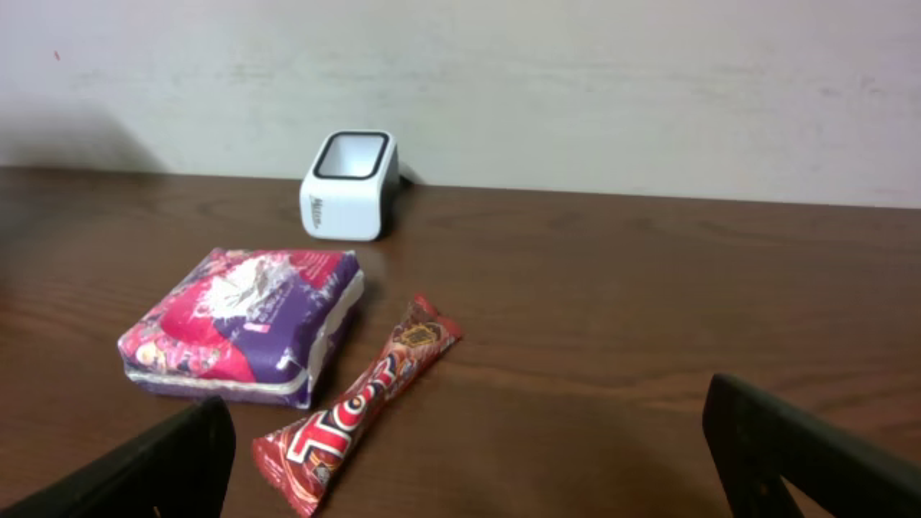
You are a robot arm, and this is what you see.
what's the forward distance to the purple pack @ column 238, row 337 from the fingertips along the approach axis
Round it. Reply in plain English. The forward offset of the purple pack @ column 238, row 337 from the gripper's fingertips along the approach axis is 7 in.
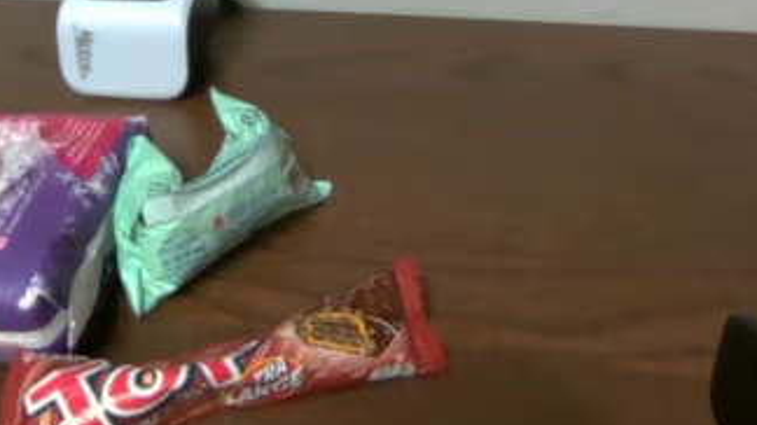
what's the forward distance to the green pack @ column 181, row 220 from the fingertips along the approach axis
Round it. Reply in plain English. The forward offset of the green pack @ column 181, row 220 from the gripper's fingertips along the approach axis is 8 in.
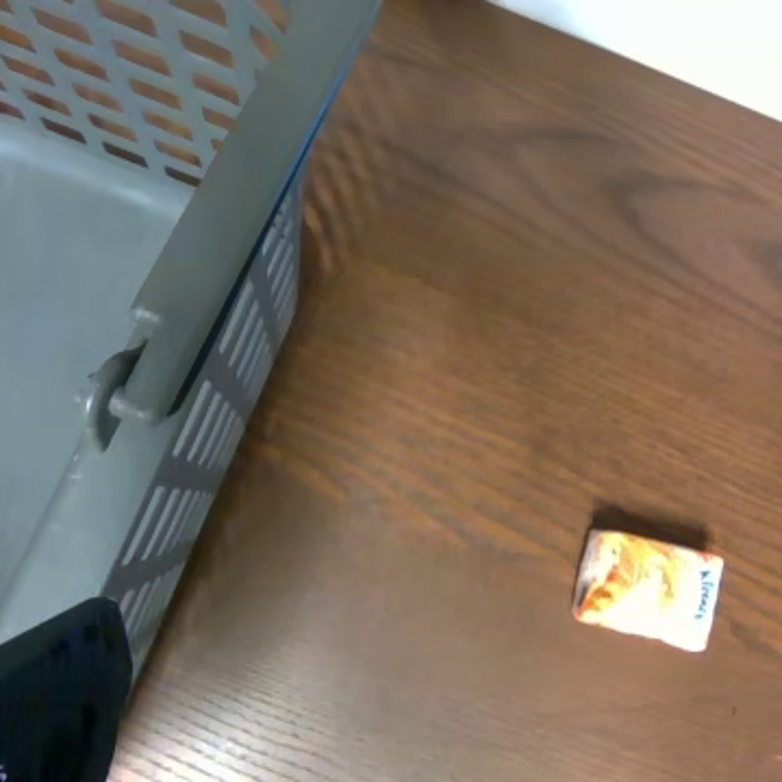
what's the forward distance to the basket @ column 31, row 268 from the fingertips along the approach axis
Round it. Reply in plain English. The forward offset of the basket @ column 31, row 268 from the gripper's fingertips along the approach axis is 12 in.
